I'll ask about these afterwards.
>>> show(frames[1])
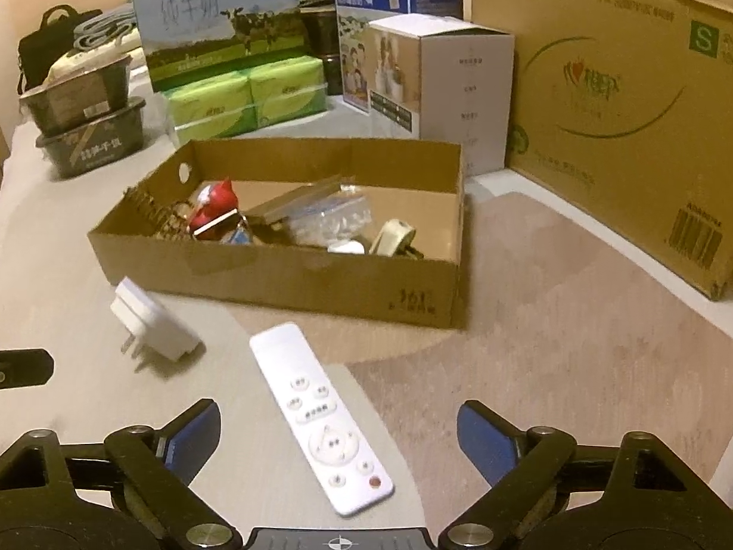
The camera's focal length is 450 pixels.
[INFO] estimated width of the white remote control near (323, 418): 0.04m
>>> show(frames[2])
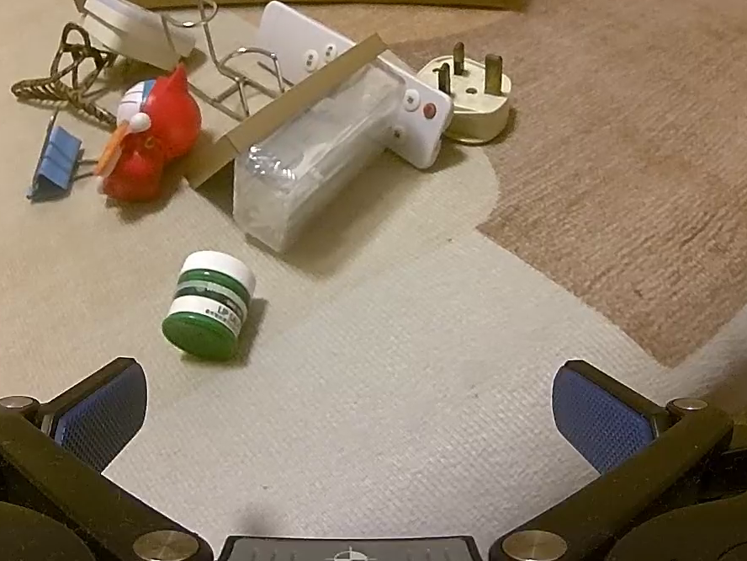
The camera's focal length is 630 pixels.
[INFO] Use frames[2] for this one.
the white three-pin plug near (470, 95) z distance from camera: 0.31m
